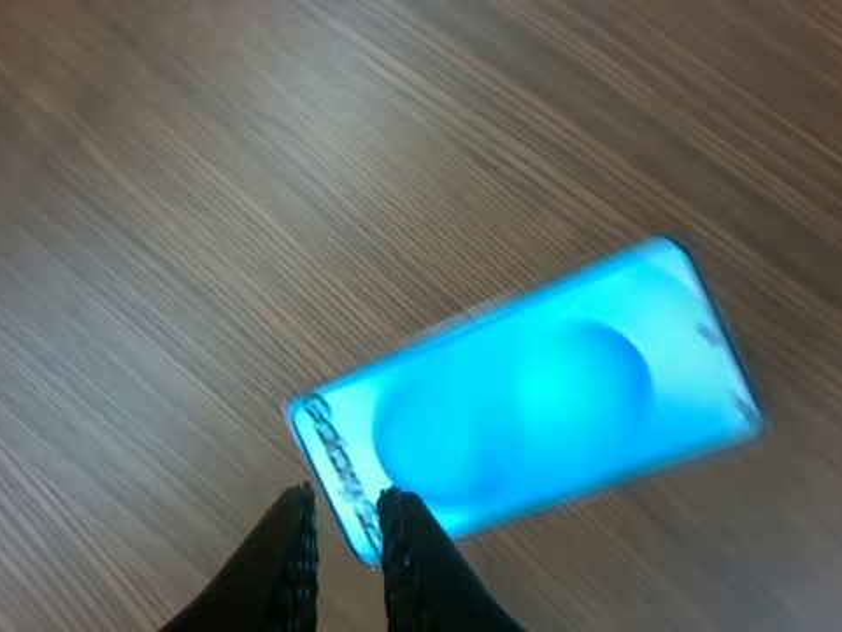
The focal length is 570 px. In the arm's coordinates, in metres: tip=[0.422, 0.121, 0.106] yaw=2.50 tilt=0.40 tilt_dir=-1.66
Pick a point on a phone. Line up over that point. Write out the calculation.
Phone: pixel (576, 388)
Going straight down, the gripper lands at: (421, 378)
Offset right in the picture ≈ 0.052 m
Offset up in the picture ≈ -0.001 m
Picture right, in the arm's axes = (cos(yaw), sin(yaw)) = (cos(2.50), sin(2.50)) = (-0.801, 0.598)
Picture up, in the arm's axes = (-sin(yaw), cos(yaw)) = (-0.598, -0.801)
Move = offset right · picture right + offset up · picture up = 0.052 · (-0.801, 0.598) + (-0.001) · (-0.598, -0.801) = (-0.041, 0.032) m
New position = tip + move = (0.422, 0.121) + (-0.041, 0.032) = (0.381, 0.153) m
Distance to move = √((-0.041)² + 0.032²) = 0.052 m
Lined up before the move (within 0.02 m)? 0.052 ≥ 0.02, so no
